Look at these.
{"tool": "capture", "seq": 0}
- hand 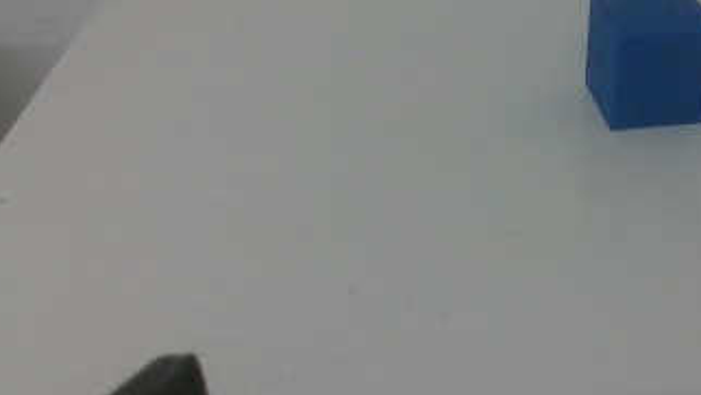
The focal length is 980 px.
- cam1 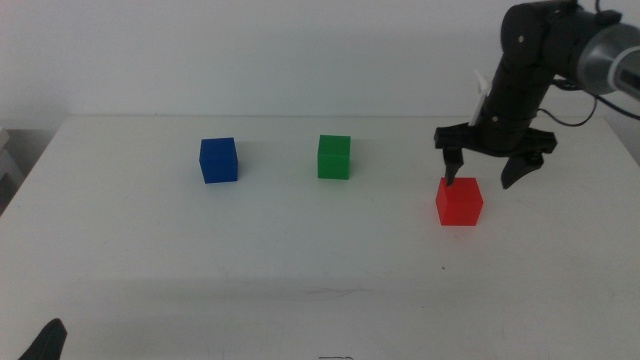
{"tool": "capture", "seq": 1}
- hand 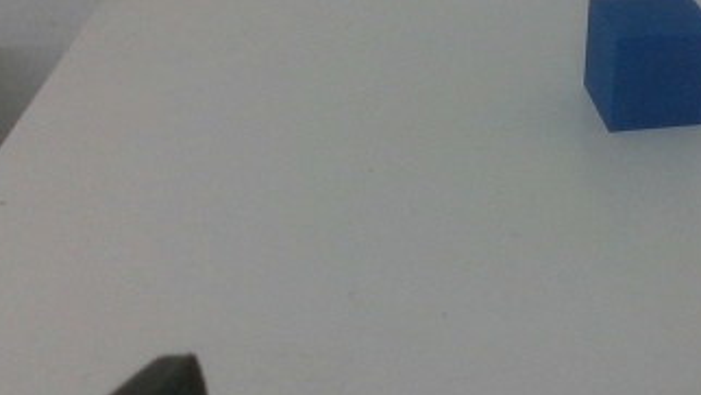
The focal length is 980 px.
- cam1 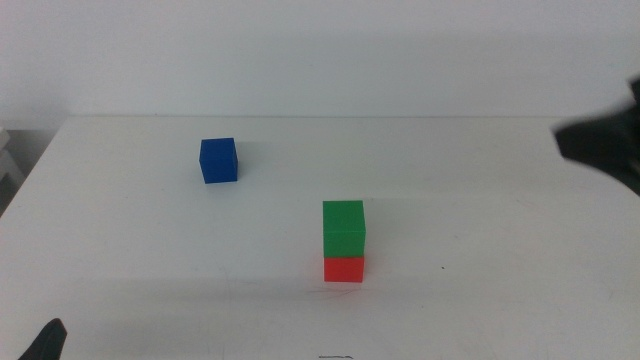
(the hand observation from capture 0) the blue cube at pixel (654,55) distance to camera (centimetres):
44.5
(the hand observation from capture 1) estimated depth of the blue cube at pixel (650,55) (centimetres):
44.4
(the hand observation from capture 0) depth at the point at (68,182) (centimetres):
46.5
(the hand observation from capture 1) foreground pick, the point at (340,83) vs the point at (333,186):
point at (333,186)
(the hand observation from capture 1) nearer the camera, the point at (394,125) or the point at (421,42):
point at (394,125)
